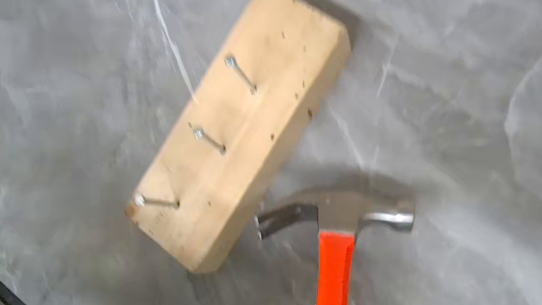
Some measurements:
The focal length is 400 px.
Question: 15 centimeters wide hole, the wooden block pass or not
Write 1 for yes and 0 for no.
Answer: 1

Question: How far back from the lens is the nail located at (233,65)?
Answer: 29.1 centimeters

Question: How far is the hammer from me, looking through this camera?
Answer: 29.5 centimeters

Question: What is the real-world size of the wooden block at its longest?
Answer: 20.1 centimeters

